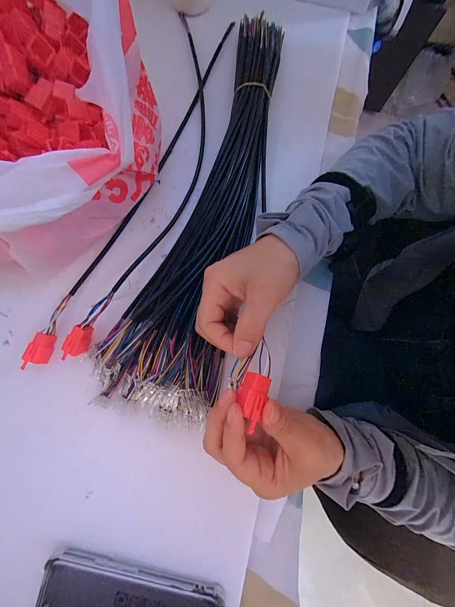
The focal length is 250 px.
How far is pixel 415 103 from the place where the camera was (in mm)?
1287

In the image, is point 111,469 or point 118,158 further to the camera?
point 111,469

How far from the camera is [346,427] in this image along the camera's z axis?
234 millimetres

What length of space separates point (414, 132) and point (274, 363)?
281mm

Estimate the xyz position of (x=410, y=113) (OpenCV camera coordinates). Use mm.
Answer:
(975, -1017, 1331)

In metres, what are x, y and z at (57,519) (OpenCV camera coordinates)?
(-0.169, 0.214, 0.247)

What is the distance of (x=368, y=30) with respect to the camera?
367mm

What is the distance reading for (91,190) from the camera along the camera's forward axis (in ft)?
0.690

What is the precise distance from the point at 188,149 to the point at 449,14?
1.596 metres

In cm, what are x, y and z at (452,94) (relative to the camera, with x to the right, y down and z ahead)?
(119.4, -111.2, 132.5)

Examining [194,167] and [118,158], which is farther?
[194,167]

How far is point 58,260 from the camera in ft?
0.867

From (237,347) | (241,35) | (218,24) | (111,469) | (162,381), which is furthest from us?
(218,24)

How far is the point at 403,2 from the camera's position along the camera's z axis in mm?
390

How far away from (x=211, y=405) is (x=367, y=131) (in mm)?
1730

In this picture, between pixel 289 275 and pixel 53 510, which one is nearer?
pixel 289 275

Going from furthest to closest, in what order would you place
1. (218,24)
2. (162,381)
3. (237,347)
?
(218,24) > (162,381) > (237,347)

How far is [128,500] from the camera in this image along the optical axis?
274 mm

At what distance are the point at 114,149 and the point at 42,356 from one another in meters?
0.216

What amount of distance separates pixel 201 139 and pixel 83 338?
28.1 cm

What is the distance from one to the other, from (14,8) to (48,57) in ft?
0.190

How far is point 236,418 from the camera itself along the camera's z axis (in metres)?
0.164

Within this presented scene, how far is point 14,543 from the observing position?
9.27 inches
